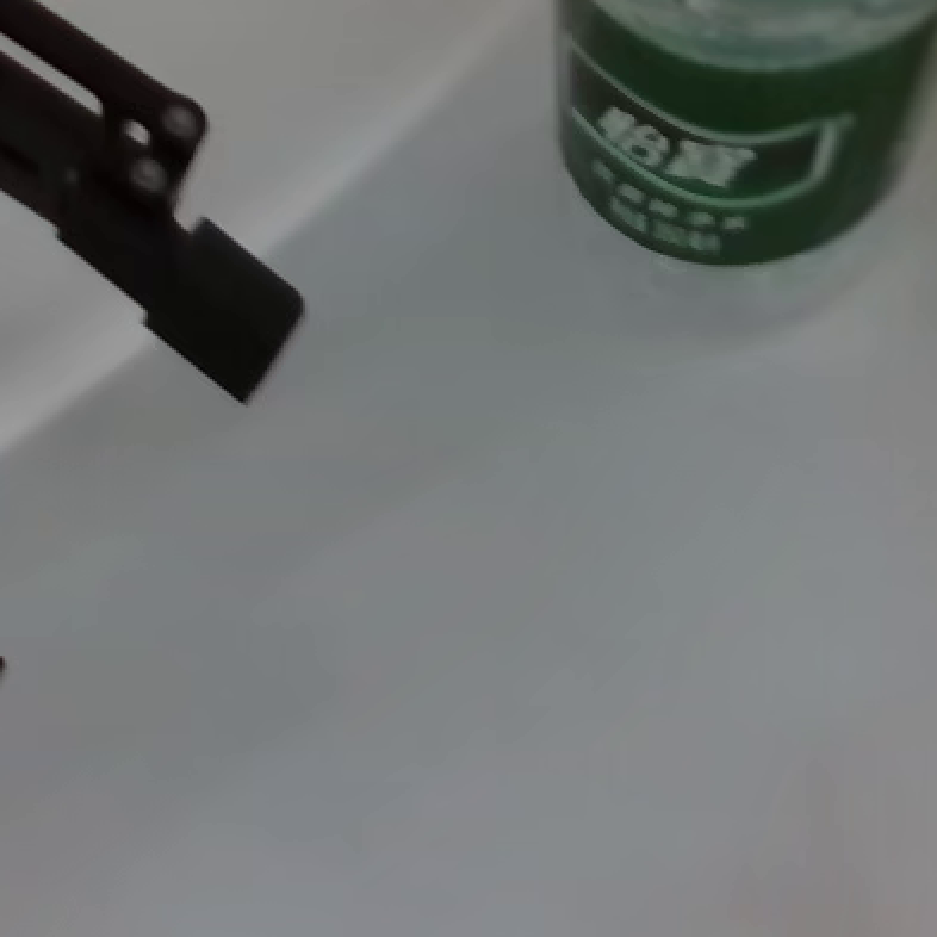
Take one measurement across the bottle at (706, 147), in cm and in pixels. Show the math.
Real size ≈ 5.2 cm
Edges: (563, 147), (907, 147)
Size in the image = 907 - 563 = 344 px
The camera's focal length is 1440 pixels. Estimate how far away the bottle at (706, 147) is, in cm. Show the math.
Distance from the camera = focal length · real size / size in the image = 1440 · 5.2 / 344 = 21.8 cm
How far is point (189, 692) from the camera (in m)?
0.260
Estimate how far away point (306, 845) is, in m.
0.249
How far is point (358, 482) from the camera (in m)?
0.267
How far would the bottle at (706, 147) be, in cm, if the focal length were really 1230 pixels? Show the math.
Distance from the camera = focal length · real size / size in the image = 1230 · 5.2 / 344 = 18.6 cm
